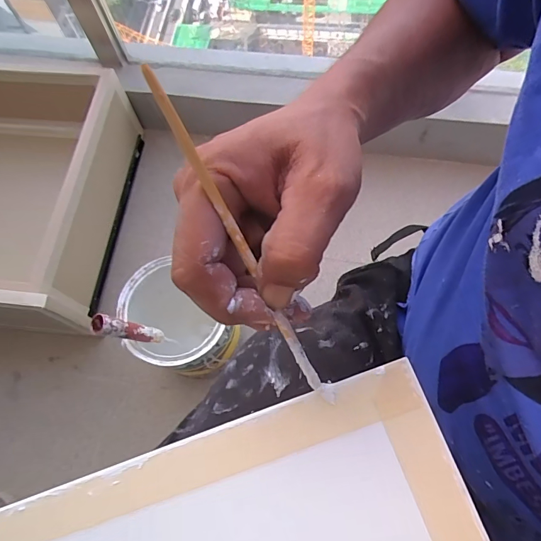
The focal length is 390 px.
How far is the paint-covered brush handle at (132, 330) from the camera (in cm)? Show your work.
Opposite edges: (90, 323), (165, 337)
Real span parallel to the image plane ≈ 10.5 cm
Apparent span = √((165 − 90)² + (337 − 323)²) = 76 px
Distance from the camera = focal length × real span ÷ apparent span = 390 × 10.5 ÷ 76 = 53.9 cm
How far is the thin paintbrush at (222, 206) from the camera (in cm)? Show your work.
Opposite edges: (144, 65), (318, 390)
Real span parallel to the image plane ≈ 16.2 cm
Apparent span = √((318 − 144)² + (390 − 65)²) = 369 px
Distance from the camera = focal length × real span ÷ apparent span = 390 × 16.2 ÷ 369 = 17.1 cm
